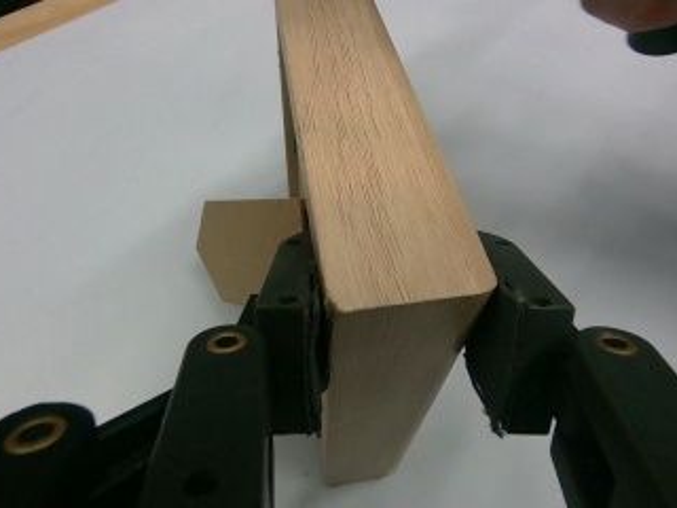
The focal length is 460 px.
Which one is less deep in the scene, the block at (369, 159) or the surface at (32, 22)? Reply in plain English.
The block at (369, 159) is nearer.

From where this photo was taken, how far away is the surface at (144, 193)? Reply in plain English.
243 millimeters.

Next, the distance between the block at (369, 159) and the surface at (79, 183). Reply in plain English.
Looks like 227 millimeters.

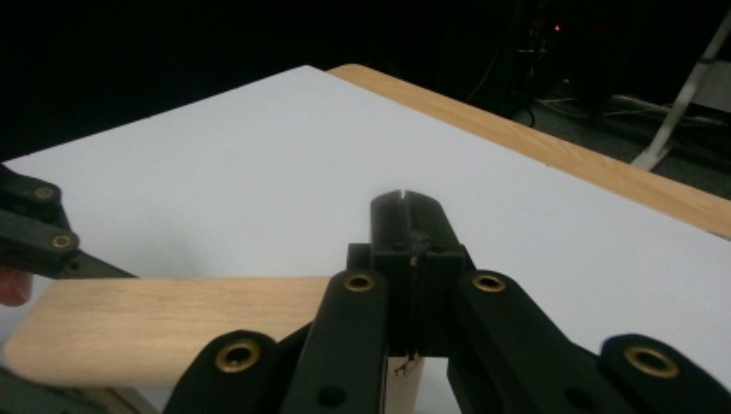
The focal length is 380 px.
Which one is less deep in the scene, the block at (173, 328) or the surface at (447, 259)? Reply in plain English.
The surface at (447, 259) is nearer.

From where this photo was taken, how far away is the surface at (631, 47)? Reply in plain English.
1466 millimeters.

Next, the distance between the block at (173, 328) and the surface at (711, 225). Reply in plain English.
Looks like 424 millimeters.

